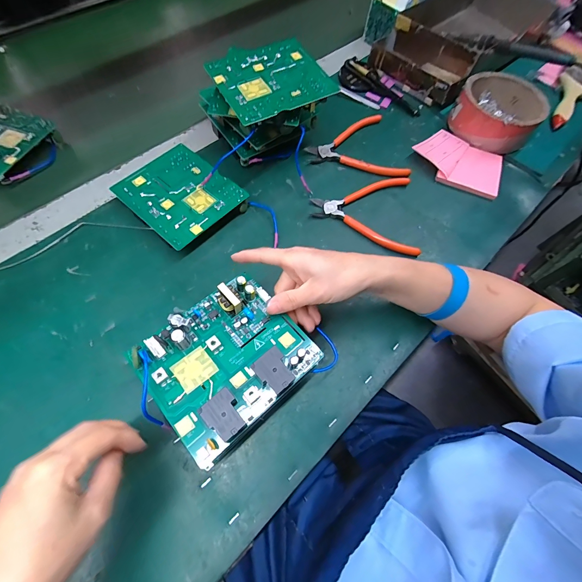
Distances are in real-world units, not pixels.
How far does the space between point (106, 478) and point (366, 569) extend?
0.188 m

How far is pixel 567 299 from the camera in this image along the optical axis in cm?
74.3

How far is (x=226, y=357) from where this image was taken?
10.58 inches

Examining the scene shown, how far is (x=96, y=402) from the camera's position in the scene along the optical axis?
0.965 feet

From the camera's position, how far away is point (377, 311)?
0.360 m

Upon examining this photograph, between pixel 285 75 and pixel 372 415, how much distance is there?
0.476 m

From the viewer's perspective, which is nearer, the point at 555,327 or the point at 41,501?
the point at 41,501

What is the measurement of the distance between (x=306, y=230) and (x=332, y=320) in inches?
4.89

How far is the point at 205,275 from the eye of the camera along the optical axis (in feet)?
1.176

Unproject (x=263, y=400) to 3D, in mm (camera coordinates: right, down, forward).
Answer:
(-23, 90, 255)

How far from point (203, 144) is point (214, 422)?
38.6 cm

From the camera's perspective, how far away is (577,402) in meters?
0.218

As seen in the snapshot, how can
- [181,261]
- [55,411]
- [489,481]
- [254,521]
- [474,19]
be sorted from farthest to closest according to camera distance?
1. [474,19]
2. [181,261]
3. [55,411]
4. [254,521]
5. [489,481]

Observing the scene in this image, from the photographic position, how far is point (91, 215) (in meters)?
0.381

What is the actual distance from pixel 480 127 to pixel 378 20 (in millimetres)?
282

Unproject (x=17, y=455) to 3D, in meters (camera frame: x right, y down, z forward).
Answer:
(-0.243, 0.146, 0.273)

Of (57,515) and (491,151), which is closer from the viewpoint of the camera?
(57,515)

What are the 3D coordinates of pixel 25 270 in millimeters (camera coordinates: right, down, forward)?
(-303, -24, 348)

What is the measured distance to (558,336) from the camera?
10.28 inches

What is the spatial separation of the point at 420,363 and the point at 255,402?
3.082ft

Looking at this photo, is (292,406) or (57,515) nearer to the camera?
(57,515)

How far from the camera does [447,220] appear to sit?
410 mm

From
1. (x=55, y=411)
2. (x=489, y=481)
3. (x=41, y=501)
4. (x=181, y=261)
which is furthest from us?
(x=181, y=261)
